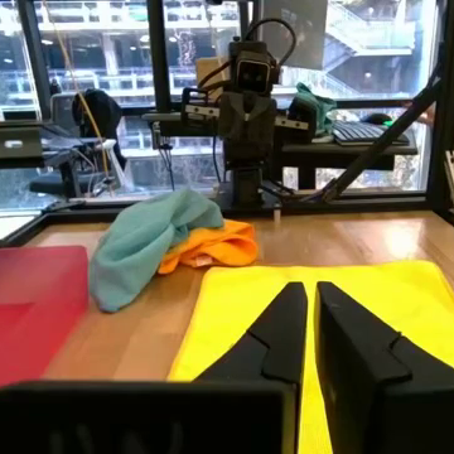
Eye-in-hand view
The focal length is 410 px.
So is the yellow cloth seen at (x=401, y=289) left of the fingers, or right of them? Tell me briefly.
For the yellow cloth seen at (x=401, y=289), it's right.
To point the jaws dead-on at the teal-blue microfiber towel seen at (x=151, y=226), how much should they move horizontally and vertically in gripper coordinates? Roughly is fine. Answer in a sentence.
The gripper should go 17 centimeters to the left and 12 centimeters down.
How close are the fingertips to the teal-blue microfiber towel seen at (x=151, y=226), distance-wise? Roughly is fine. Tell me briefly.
Distance is 44 centimeters.
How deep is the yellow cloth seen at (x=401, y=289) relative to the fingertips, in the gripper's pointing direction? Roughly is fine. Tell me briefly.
34 centimeters ahead.
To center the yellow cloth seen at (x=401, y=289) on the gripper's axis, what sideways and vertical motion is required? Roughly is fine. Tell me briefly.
You'd move 14 centimeters to the right and 18 centimeters down.
